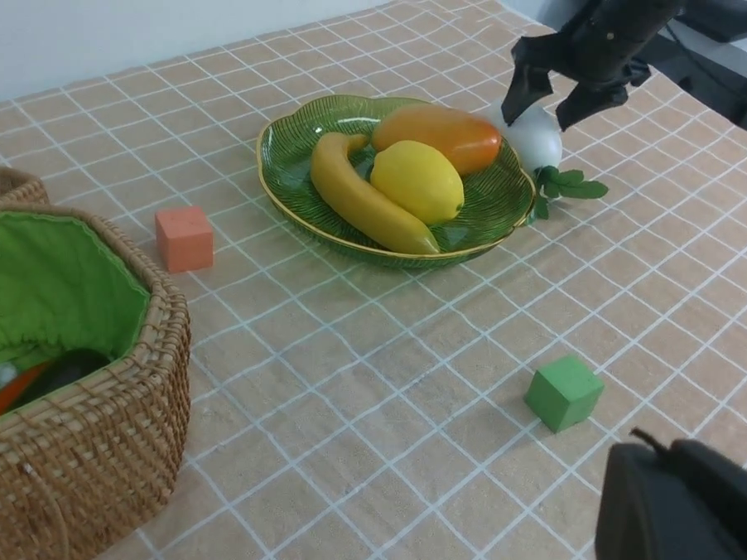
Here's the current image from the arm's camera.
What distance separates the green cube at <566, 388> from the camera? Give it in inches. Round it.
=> 21 in
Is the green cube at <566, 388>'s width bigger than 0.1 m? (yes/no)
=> no
